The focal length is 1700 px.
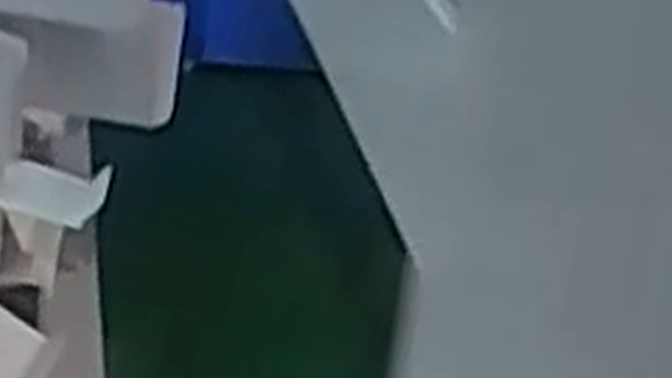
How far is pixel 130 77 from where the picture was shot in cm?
92.4

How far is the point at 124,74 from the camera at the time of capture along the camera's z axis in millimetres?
922

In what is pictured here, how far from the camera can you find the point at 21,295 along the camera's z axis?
2.890 ft

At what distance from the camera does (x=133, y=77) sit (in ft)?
3.039

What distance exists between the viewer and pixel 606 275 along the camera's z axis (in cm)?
42.2
